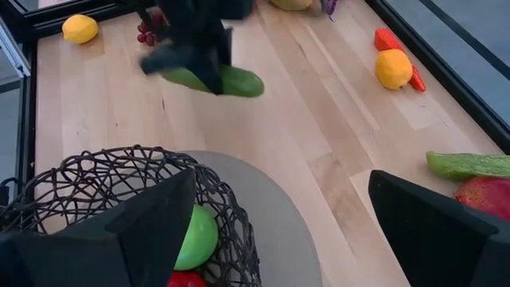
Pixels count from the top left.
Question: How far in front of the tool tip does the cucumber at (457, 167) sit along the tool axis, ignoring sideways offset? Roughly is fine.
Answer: approx. 9 in

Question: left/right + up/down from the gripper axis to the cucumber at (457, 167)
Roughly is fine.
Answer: 11 in to the right; 4 in down

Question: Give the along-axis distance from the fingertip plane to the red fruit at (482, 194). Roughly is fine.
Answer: approx. 7 in

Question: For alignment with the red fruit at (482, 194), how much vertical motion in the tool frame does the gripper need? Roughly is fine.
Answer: 5 in down

